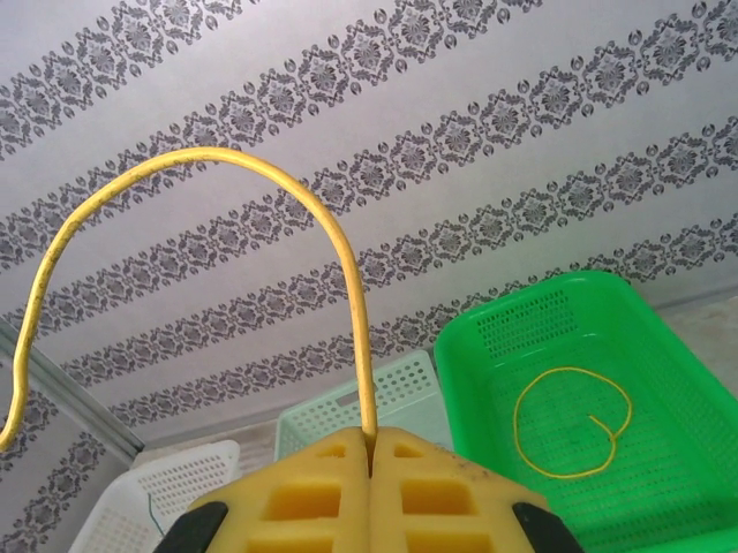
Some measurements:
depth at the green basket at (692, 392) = 45.1 centimeters
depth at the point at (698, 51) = 48.2 centimeters
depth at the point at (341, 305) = 72.9 centimeters
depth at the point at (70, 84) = 57.0 centimeters
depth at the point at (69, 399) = 89.7 centimeters
